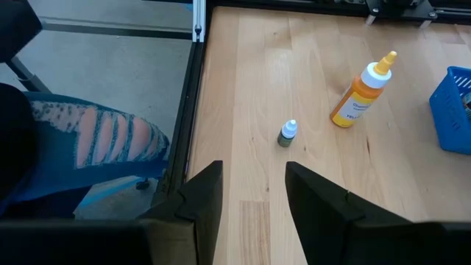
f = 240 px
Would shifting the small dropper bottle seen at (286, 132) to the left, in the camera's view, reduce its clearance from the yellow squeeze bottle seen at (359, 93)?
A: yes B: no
B
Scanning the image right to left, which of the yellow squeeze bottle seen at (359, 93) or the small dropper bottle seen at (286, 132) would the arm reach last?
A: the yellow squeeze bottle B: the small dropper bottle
B
